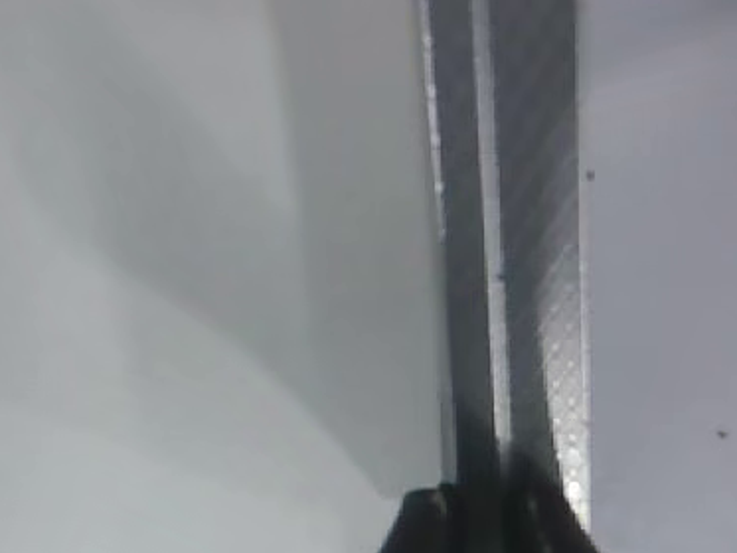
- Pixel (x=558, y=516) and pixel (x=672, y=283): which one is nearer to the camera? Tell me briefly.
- Closer: pixel (x=558, y=516)
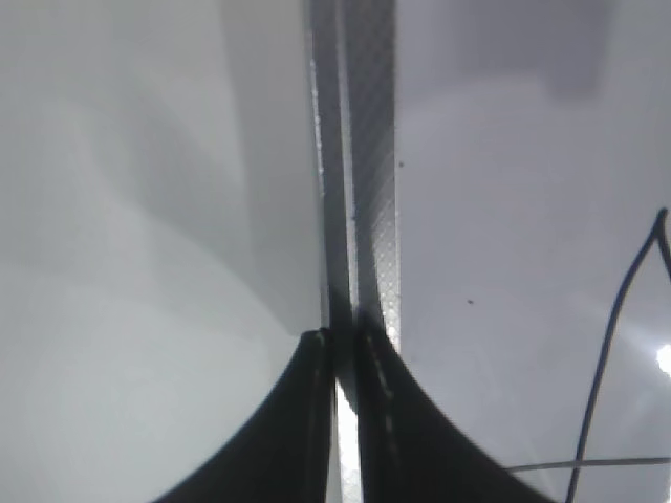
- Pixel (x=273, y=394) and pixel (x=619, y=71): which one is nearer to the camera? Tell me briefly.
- Closer: pixel (x=273, y=394)
